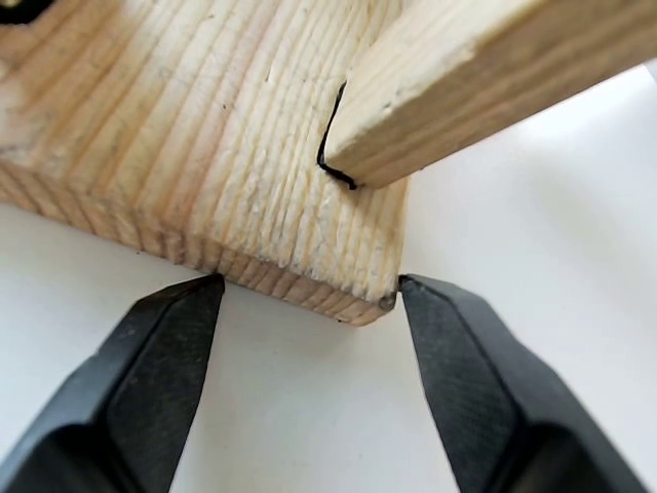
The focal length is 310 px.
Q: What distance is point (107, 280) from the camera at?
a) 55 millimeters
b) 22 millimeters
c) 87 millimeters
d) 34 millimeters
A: c
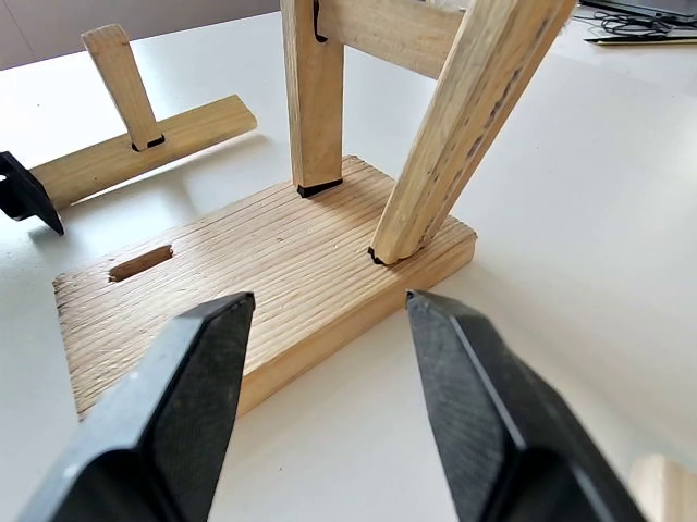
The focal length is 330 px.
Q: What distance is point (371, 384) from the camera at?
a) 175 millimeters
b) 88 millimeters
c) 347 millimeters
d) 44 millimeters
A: a
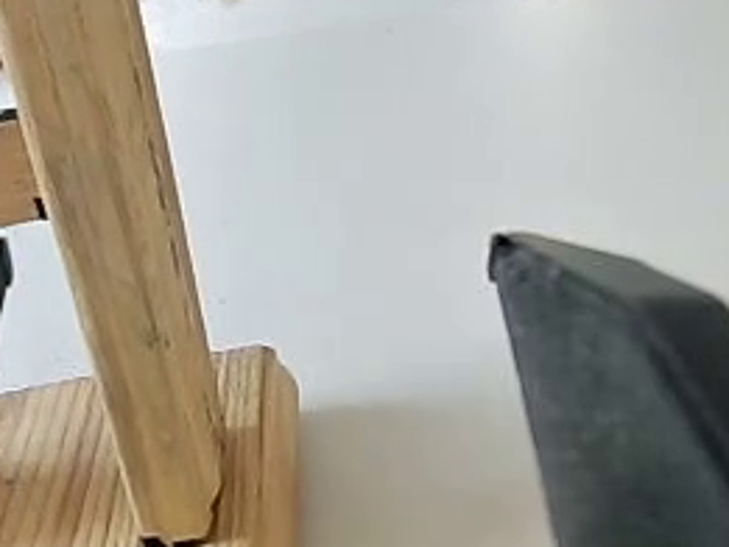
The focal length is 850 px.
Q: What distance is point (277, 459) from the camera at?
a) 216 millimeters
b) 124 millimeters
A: a
